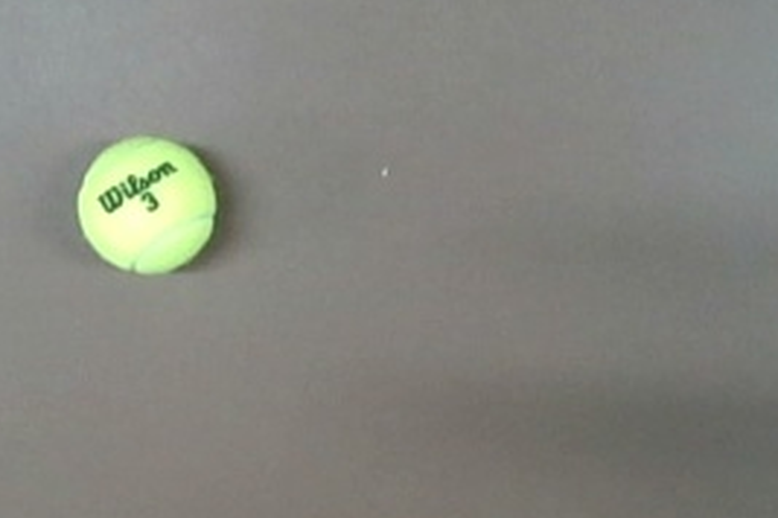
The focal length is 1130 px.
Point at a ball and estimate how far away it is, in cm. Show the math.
Pixel: (150, 193)
Edges: (80, 206), (214, 206)
Span in the image = 214 - 80 = 134 px
True span ≈ 6.6 cm
Depth = focal length * true span / span in the image = 1130 * 6.6 / 134 = 55.7 cm
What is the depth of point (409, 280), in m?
0.602
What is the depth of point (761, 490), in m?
0.607
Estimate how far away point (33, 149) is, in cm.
60.3
